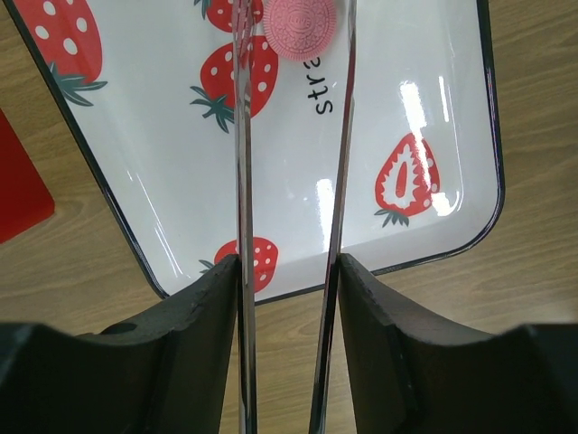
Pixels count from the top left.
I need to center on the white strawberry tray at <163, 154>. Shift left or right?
left

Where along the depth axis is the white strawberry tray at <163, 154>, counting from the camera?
9.7 inches

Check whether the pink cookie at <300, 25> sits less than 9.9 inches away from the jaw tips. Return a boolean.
true

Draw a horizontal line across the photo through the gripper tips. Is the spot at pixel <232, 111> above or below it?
above

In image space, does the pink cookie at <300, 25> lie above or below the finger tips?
above

